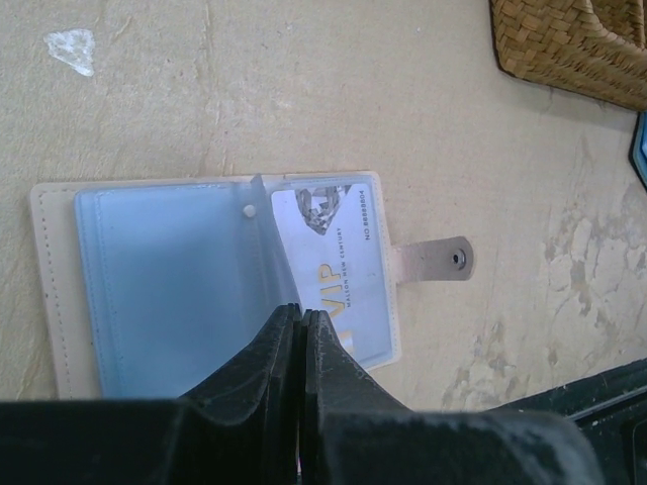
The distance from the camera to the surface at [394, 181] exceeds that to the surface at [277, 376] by 16.2 cm.
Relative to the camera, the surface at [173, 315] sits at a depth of 17.0 cm.
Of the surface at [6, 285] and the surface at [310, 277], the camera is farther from the surface at [310, 277].
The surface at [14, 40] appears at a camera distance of 15.1 cm.
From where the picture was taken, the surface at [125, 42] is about 17.1 cm away.
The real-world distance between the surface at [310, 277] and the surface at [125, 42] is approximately 12.3 cm.
